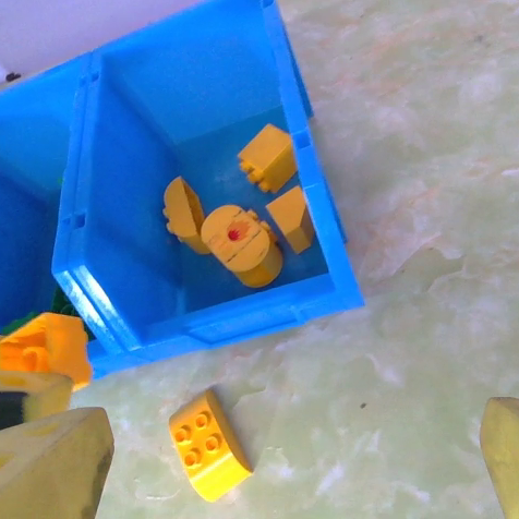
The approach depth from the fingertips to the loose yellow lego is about 0.122 meters.
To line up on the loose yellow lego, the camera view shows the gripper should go down.
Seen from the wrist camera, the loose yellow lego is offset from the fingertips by 0.051 meters to the left.
